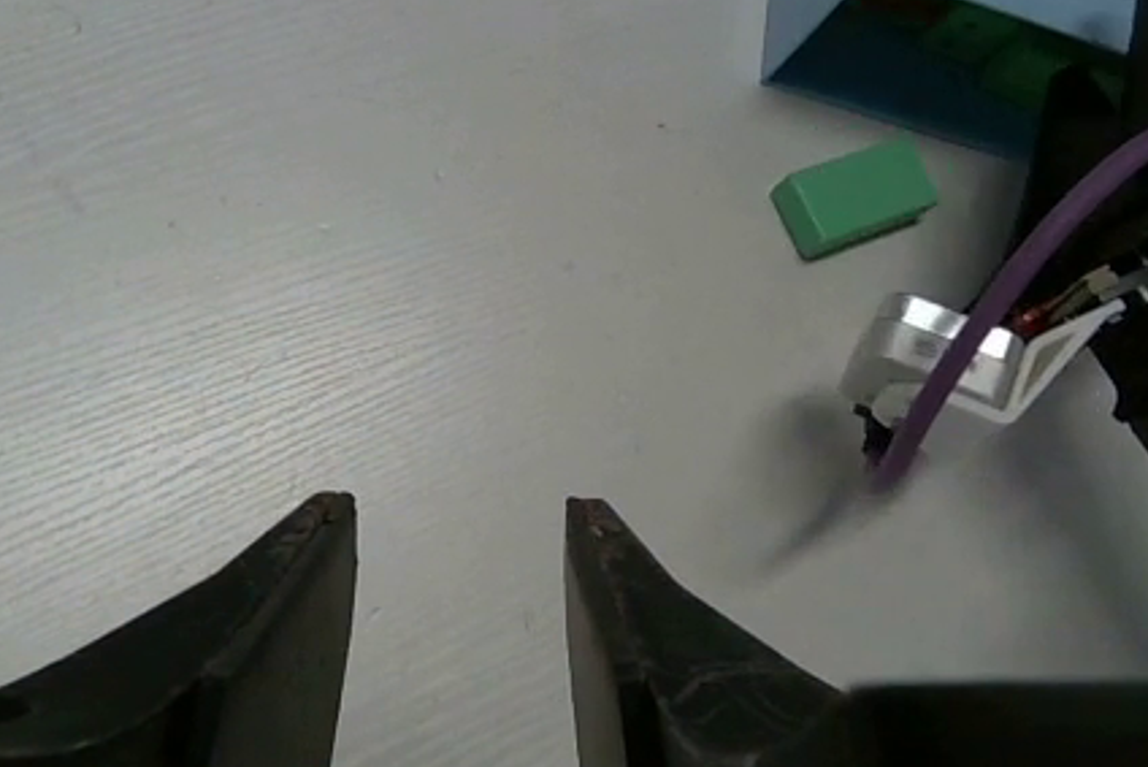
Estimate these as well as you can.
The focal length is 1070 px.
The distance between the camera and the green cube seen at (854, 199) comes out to 38.6 cm.
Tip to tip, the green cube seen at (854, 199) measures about 5.4 cm.
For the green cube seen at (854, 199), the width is 3.1 cm.
